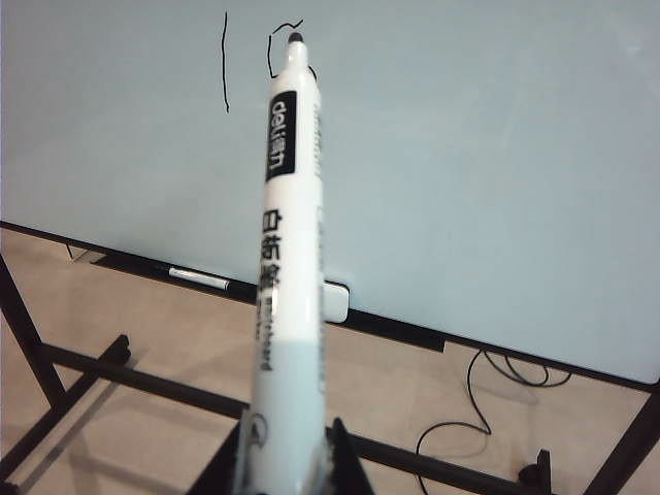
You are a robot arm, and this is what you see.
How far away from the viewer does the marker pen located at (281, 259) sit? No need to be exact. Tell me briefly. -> Around 100 millimetres.
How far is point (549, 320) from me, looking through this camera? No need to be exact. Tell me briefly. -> 621 millimetres from the camera.
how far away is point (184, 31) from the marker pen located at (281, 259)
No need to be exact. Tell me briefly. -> It's about 554 millimetres.
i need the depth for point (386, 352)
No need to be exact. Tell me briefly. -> It's 1560 millimetres away.
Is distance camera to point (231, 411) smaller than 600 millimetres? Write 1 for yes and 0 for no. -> 0
